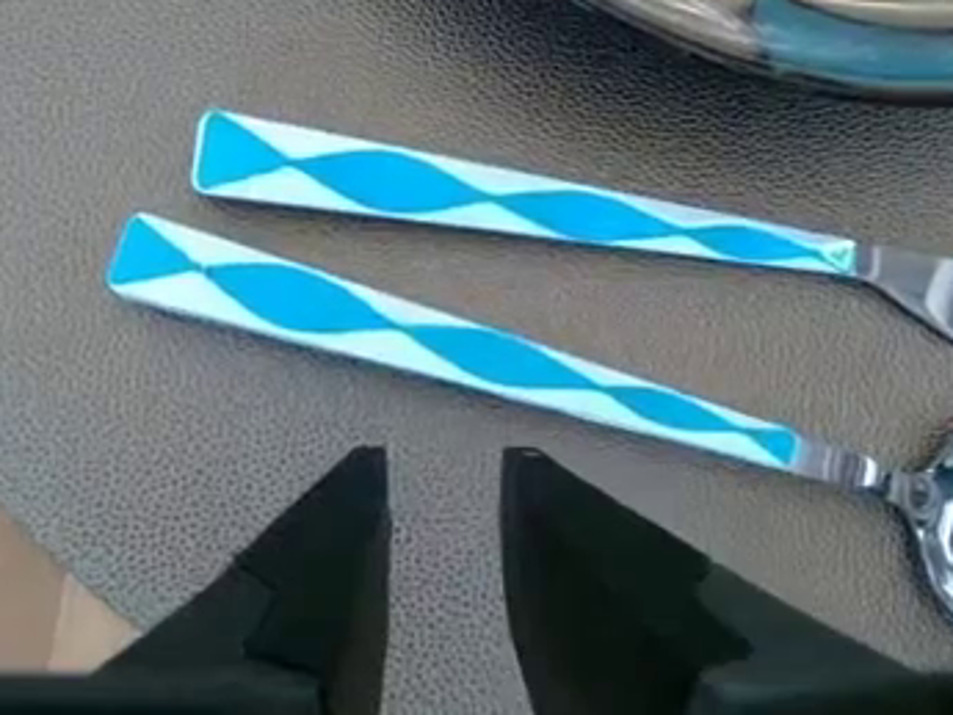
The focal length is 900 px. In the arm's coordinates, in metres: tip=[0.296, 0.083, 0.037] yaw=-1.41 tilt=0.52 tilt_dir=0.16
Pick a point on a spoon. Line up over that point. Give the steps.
Spoon: at (451, 354)
Spot straight below the gripper: (425, 490)
Offset right in the picture ≈ 0.004 m
Offset up in the picture ≈ 0.024 m
Picture right, in the arm's axes = (cos(yaw), sin(yaw)) = (cos(-1.41), sin(-1.41)) = (0.160, -0.987)
Picture up, in the arm's axes = (-sin(yaw), cos(yaw)) = (0.987, 0.160)
Move = offset right × picture right + offset up × picture up = 0.004 × (0.160, -0.987) + 0.024 × (0.987, 0.160) = (0.024, 0.000) m
Target = tip + move = (0.296, 0.083) + (0.024, 0.000) = (0.320, 0.083) m
Length of the move = √(0.024² + 0.000²) = 0.024 m
Lined up before the move (within 0.02 m)? 0.024 ≥ 0.02, so no
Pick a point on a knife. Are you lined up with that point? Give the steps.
Knife: at (509, 202)
Spot straight below the gripper: (425, 490)
Offset right in the picture ≈ 0.015 m
Offset up in the picture ≈ 0.051 m
Picture right, in the arm's axes = (cos(yaw), sin(yaw)) = (cos(-1.41), sin(-1.41)) = (0.160, -0.987)
Picture up, in the arm's axes = (-sin(yaw), cos(yaw)) = (0.987, 0.160)
Move = offset right × picture right + offset up × picture up = 0.015 × (0.160, -0.987) + 0.051 × (0.987, 0.160) = (0.053, -0.007) m
Target = tip + move = (0.296, 0.083) + (0.053, -0.007) = (0.349, 0.076) m
Length of the move = √(0.053² + (-0.007)²) = 0.053 m
Lined up (within 0.02 m)? 0.053 ≥ 0.02, so no
